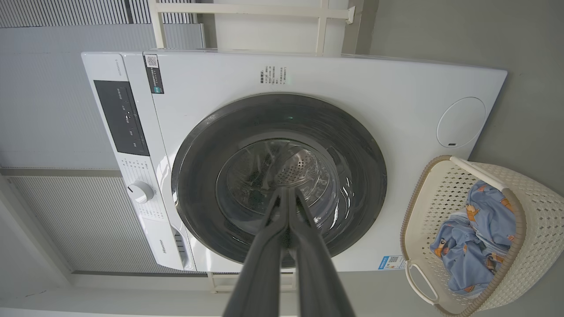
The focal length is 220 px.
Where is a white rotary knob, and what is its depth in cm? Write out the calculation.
Location: (140, 191)
Edges: (133, 182), (146, 201)
Size in the image = sqrt((146 - 133)^2 + (201 - 182)^2) = 23 px
Real size ≈ 5.2 cm
Distance = focal length * real size / size in the image = 220 * 5.2 / 23 = 49.7 cm
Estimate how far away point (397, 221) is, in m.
0.556
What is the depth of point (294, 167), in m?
0.527
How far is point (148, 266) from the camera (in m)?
1.802
